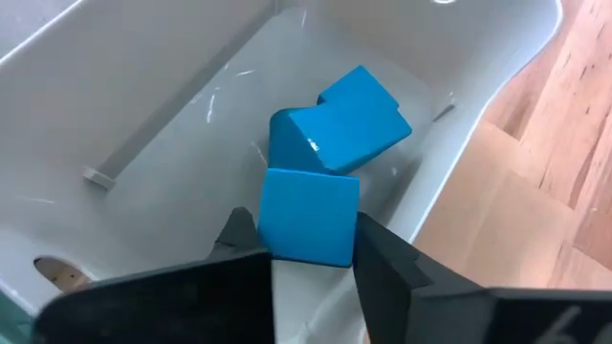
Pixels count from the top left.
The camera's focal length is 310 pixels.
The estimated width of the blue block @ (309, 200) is 1.1 inches.
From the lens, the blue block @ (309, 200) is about 3.7 inches away.
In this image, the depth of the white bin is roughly 5.7 inches.
